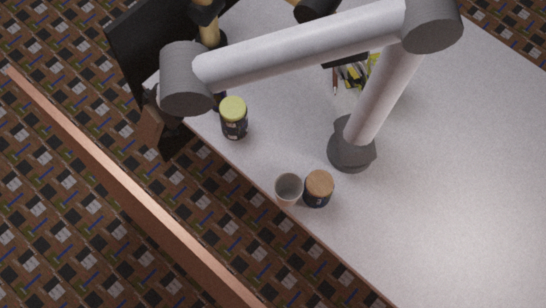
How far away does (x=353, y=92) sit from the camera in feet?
5.42

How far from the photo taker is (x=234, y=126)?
147.7 centimetres

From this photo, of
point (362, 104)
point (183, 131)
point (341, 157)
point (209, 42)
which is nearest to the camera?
point (362, 104)

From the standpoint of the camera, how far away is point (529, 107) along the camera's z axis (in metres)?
1.64

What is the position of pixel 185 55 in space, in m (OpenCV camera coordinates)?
(-0.175, -0.198, 1.039)

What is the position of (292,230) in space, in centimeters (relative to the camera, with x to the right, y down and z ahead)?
(8.6, 33.5, 226.7)

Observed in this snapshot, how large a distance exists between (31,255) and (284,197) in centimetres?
130.5

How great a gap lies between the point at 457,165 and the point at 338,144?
389 mm

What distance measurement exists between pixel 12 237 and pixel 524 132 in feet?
6.73

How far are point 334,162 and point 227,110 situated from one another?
349 mm

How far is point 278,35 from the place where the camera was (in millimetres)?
993

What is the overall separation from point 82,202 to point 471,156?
5.363ft

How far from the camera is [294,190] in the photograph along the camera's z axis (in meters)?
1.50

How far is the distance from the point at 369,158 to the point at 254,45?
0.60 metres

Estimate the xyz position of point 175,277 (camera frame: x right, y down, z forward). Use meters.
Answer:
(-0.410, 0.522, 2.178)

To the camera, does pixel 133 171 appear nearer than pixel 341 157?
No

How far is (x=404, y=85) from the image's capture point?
3.752 ft

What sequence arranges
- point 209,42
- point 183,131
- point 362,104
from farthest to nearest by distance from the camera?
point 183,131, point 209,42, point 362,104

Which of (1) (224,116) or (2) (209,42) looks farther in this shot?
(2) (209,42)

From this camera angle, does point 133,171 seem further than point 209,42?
Yes

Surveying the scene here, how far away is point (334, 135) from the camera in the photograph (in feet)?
5.09

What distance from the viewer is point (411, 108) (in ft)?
5.36

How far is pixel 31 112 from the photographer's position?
2.46 meters
